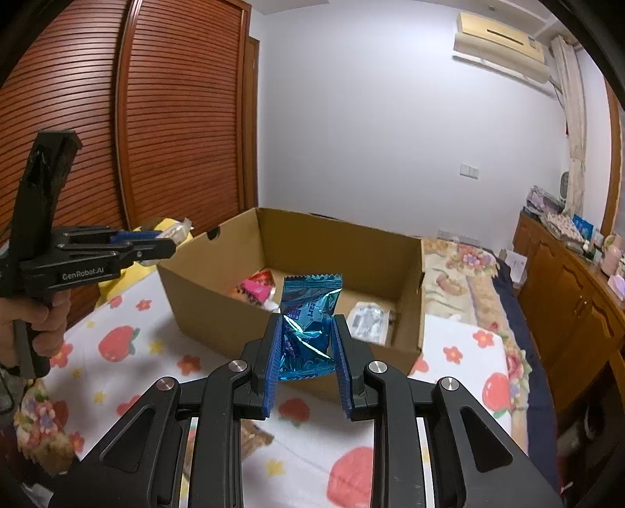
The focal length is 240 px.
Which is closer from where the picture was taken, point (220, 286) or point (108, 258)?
point (108, 258)

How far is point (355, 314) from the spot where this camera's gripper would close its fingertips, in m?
0.238

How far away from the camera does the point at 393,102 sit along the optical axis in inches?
60.87

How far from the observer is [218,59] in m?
0.808

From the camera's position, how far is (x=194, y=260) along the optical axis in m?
0.318

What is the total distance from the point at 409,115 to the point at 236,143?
53.84 inches

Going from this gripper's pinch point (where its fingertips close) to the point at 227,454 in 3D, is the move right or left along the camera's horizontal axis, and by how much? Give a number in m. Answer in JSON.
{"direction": "left", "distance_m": 0.020}

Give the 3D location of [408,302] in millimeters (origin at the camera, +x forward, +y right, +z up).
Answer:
(282, 130, -56)

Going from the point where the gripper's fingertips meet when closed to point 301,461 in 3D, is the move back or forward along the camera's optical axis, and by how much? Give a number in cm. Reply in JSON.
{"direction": "forward", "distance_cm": 4.5}

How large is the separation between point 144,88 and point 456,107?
2025mm

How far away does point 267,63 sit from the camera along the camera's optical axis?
171.7 centimetres

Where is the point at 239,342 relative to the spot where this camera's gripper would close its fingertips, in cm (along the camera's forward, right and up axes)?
(11.9, -7.5, -5.7)

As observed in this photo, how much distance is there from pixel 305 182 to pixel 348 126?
675 millimetres

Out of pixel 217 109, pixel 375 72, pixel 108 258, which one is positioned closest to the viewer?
pixel 108 258

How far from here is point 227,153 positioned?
1121 millimetres

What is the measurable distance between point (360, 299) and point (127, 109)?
936mm

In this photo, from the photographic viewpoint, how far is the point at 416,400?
62 millimetres

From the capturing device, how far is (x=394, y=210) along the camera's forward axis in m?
1.988

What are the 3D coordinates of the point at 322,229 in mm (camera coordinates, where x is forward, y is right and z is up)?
(403, 28, 49)

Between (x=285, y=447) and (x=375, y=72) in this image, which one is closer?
(x=285, y=447)

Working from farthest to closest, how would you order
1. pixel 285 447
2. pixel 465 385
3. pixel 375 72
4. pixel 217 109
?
pixel 375 72 → pixel 217 109 → pixel 465 385 → pixel 285 447

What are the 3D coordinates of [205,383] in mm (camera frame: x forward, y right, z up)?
(66, -33, -41)

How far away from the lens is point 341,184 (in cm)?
207.5

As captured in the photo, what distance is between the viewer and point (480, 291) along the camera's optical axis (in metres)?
0.852

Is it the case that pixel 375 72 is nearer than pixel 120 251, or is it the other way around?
pixel 120 251

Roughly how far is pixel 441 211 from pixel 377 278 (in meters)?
1.808

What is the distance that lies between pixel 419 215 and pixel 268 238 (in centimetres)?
183.1
